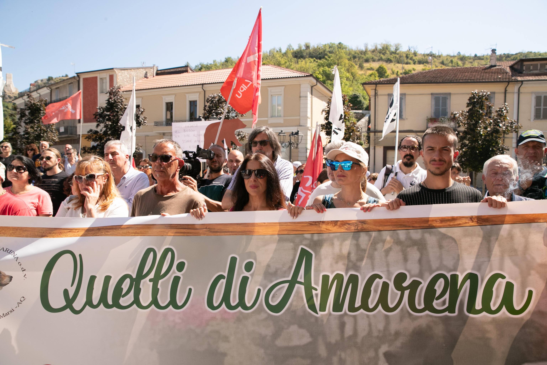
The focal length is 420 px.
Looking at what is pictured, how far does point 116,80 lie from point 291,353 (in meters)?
38.3

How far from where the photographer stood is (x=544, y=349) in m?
2.26

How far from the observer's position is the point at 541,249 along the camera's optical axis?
7.72 feet

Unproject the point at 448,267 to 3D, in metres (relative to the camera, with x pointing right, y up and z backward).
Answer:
(0.99, -0.48, -2.37)

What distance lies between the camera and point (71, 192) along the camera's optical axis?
447 centimetres

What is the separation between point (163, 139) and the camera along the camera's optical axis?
11.7ft

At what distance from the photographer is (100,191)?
323 centimetres

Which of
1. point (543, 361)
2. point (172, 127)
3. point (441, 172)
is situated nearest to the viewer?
point (543, 361)

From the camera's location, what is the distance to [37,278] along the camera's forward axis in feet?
8.68

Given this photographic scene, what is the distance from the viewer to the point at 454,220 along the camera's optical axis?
2.40 metres

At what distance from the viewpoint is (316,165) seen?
5.14m

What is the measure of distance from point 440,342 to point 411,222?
26.1 inches

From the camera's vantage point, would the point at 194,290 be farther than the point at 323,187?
No

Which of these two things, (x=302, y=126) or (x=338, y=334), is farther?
(x=302, y=126)

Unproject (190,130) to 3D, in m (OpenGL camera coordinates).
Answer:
(-1.54, 0.97, -7.80)

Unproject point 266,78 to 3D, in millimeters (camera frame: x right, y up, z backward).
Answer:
(-484, 7325, -29656)

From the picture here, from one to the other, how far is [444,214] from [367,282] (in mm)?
589

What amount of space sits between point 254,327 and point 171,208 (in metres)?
1.10

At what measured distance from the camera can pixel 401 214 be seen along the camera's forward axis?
244 cm

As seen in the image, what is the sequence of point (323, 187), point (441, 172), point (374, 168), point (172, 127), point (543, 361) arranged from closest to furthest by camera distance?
point (543, 361)
point (441, 172)
point (323, 187)
point (172, 127)
point (374, 168)

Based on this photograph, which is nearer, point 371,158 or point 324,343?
point 324,343

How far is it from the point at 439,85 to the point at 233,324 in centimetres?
2817

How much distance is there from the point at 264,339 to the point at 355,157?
1.34 metres
